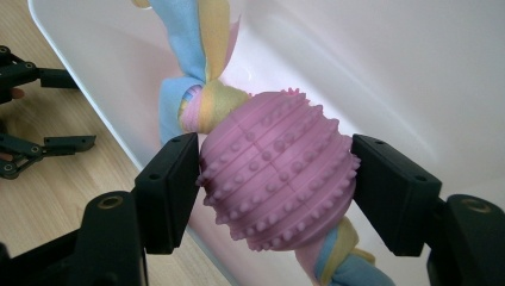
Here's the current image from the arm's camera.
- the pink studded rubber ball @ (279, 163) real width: 0.048 m
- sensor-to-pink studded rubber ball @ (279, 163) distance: 0.079 m
